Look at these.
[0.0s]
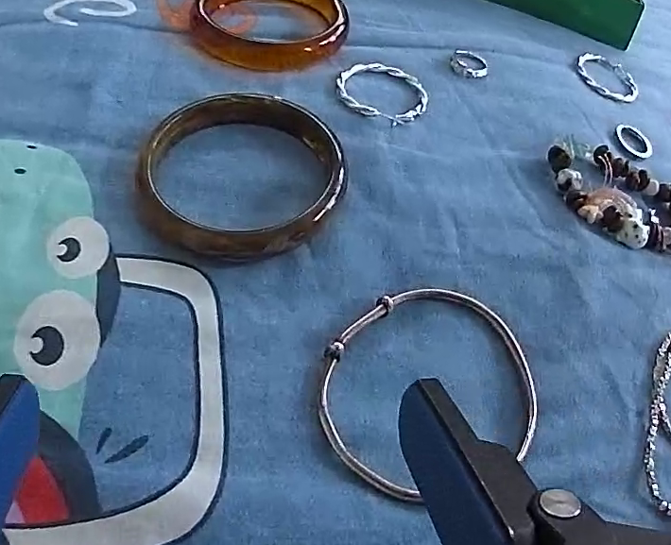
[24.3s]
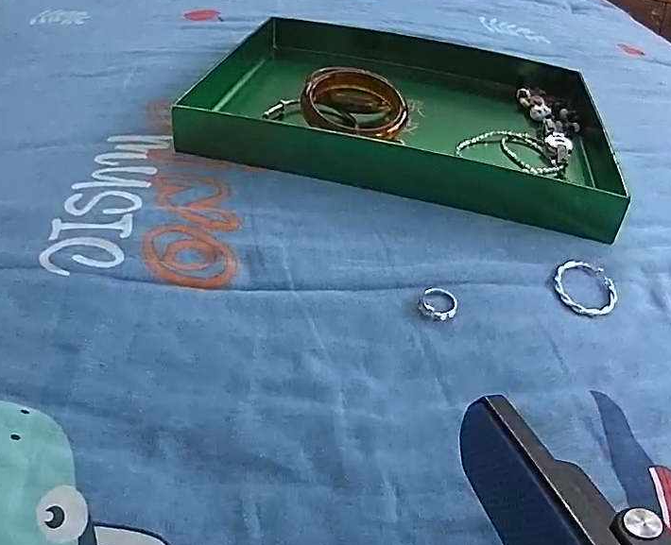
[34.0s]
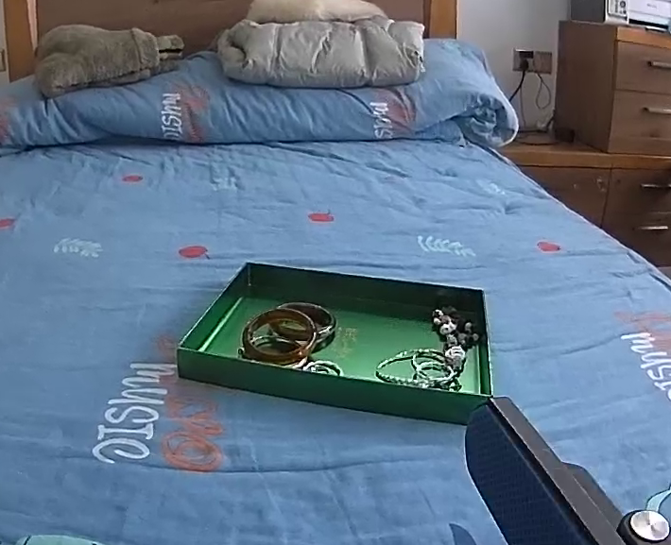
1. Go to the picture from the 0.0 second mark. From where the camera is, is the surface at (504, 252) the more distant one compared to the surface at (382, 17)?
no
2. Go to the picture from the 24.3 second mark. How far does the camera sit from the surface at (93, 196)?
13 inches
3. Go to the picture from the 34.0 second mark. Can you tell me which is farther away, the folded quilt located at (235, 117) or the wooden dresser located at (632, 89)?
the wooden dresser
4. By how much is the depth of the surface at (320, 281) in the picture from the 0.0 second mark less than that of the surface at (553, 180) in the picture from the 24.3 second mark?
6 inches
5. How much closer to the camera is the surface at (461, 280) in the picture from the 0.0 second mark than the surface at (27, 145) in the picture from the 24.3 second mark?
7 inches
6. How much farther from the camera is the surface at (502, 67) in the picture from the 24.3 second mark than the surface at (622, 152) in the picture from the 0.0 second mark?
10 inches
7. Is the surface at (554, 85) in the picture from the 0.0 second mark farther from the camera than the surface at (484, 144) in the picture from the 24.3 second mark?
no
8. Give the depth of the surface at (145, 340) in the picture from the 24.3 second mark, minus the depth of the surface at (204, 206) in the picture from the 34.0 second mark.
-30 inches
